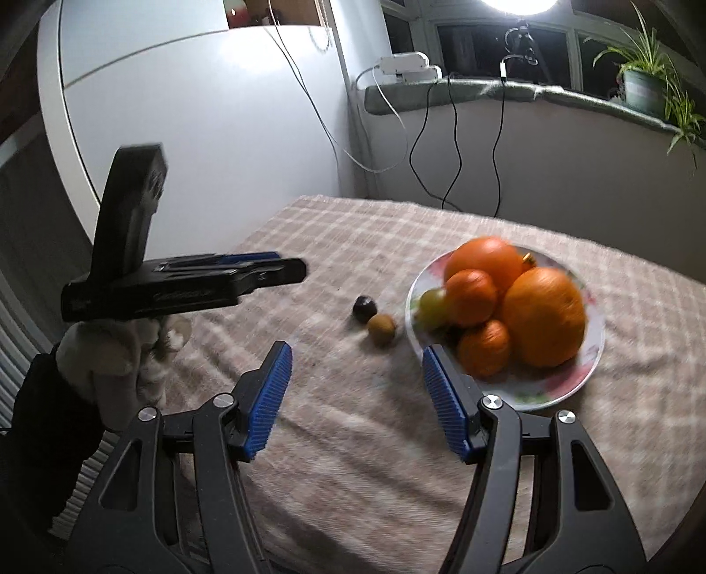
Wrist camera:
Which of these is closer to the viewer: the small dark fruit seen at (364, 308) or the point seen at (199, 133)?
The small dark fruit
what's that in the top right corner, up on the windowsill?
it's a potted plant with long, thin green leaves.
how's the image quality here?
a bit soft and grainy
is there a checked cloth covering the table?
yes, the table has a pale checked cloth on it.
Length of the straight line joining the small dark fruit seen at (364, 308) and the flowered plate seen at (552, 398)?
0.177 metres
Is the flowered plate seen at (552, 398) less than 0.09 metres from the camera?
No
